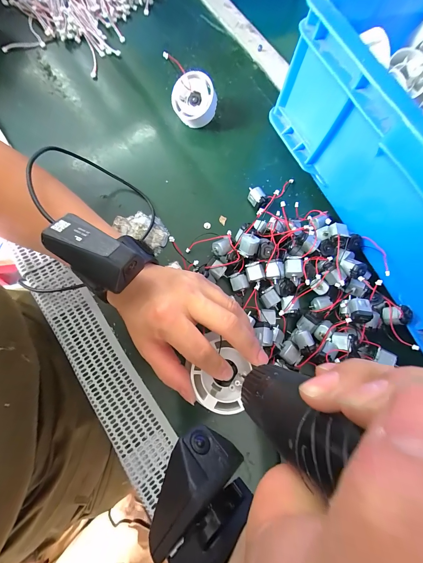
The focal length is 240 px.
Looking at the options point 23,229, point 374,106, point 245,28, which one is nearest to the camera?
point 374,106

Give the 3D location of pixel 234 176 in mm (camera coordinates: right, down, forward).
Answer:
(30, -140, 324)

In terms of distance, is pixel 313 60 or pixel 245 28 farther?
pixel 245 28

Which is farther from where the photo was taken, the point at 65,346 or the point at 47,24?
the point at 47,24

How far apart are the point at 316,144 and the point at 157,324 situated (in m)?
0.27

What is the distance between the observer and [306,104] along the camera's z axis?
0.27 m

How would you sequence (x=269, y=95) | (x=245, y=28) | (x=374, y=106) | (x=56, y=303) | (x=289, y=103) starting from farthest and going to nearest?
1. (x=245, y=28)
2. (x=269, y=95)
3. (x=289, y=103)
4. (x=56, y=303)
5. (x=374, y=106)

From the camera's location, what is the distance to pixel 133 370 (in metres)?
0.26

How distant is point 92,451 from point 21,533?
3.32 inches

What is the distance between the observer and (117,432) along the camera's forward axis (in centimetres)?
23.7

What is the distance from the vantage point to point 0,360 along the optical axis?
16.2 cm

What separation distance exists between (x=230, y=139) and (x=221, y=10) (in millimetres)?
244

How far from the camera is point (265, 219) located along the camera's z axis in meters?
0.29

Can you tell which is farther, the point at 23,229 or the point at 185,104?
the point at 185,104

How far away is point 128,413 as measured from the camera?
0.24m

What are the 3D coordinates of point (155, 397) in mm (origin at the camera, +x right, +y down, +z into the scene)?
(-58, 119, 251)

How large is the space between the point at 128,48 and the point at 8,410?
0.48m

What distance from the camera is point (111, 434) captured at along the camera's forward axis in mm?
236

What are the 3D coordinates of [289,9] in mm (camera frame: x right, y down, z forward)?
(151, -528, 472)

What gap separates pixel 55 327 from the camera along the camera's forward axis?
0.841 feet

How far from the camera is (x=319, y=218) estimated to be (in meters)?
0.29

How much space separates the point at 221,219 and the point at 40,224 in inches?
7.52

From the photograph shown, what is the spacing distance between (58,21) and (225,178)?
1.099ft
